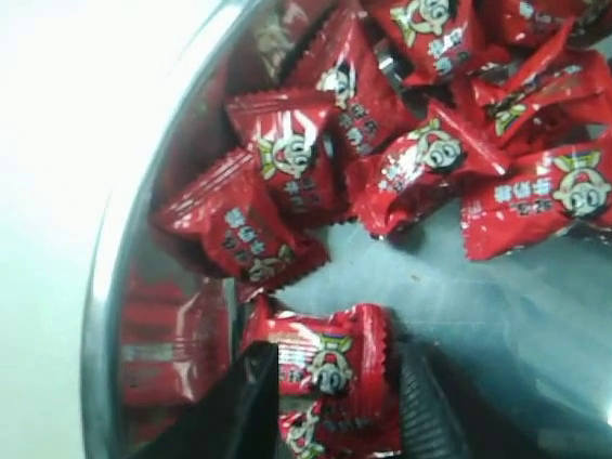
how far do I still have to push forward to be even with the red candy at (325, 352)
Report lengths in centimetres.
The red candy at (325, 352): 1.6 cm.
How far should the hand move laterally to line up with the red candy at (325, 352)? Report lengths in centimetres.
Looks like 0.4 cm to the left.
